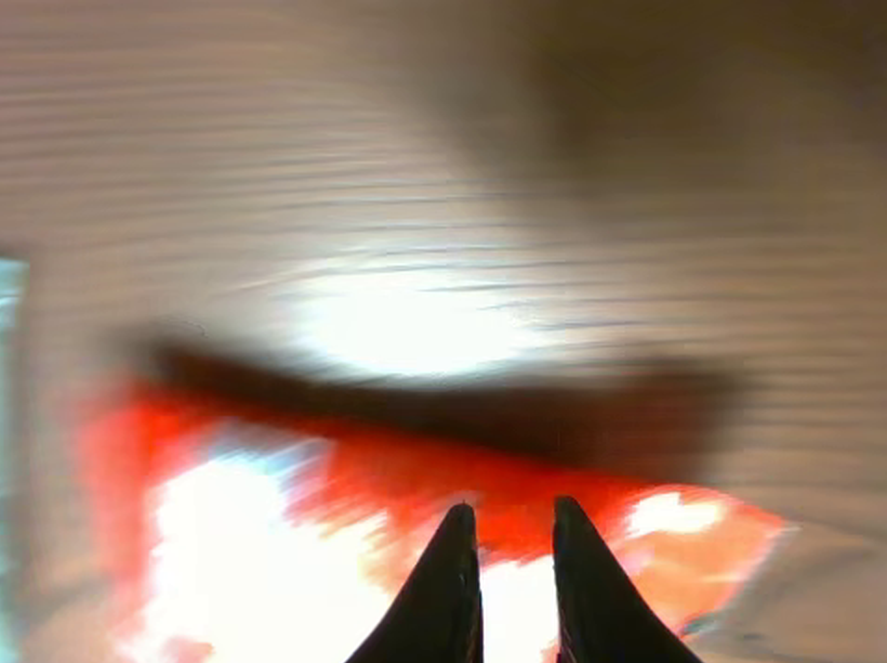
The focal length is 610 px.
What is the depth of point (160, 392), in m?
0.165
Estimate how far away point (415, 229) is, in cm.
14.6
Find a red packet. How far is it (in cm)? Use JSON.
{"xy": [268, 511], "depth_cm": 16.3}
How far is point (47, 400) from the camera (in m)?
0.167
